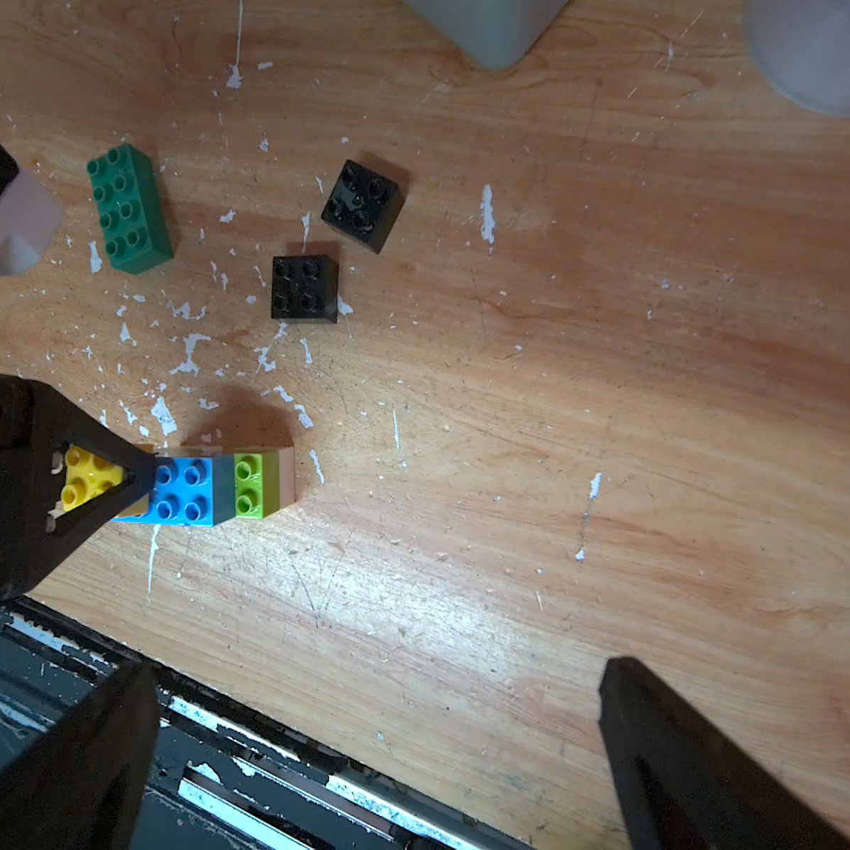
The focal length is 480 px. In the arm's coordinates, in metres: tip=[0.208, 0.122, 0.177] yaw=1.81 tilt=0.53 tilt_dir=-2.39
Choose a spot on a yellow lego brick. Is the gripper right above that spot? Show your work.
Yellow lego brick: pixel (91, 476)
Going straight down, the gripper lands at: (466, 516)
Offset right in the picture: about -0.156 m
Offset up in the picture: about 0.023 m
Picture right, in the arm's axes = (cos(yaw), sin(yaw)) = (cos(1.81), sin(1.81)) = (-0.237, 0.972)
Picture up, in the arm's axes = (-sin(yaw), cos(yaw)) = (-0.972, -0.237)
Move = offset right * picture right + offset up * picture up = -0.156 * (-0.237, 0.972) + 0.023 * (-0.972, -0.237) = (0.015, -0.157) m
Target = tip + move = (0.208, 0.122) + (0.015, -0.157) = (0.223, -0.035) m
Distance to move = sqrt(0.015^2 + (-0.157)^2) = 0.158 m
Lined up (within 0.02 m)? 0.158 >= 0.02, so no
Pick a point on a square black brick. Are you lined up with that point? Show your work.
Square black brick: pixel (304, 285)
Going straight down, the gripper lands at: (466, 516)
Offset right in the picture: about -0.086 m
Offset up in the picture: about 0.115 m
Picture right, in the arm's axes = (cos(yaw), sin(yaw)) = (cos(1.81), sin(1.81)) = (-0.237, 0.972)
Picture up, in the arm's axes = (-sin(yaw), cos(yaw)) = (-0.972, -0.237)
Move = offset right * picture right + offset up * picture up = -0.086 * (-0.237, 0.972) + 0.115 * (-0.972, -0.237) = (-0.091, -0.111) m
Target = tip + move = (0.208, 0.122) + (-0.091, -0.111) = (0.117, 0.011) m
Distance to move = sqrt((-0.091)^2 + (-0.111)^2) = 0.144 m
Lined up (within 0.02 m)? 0.144 >= 0.02, so no
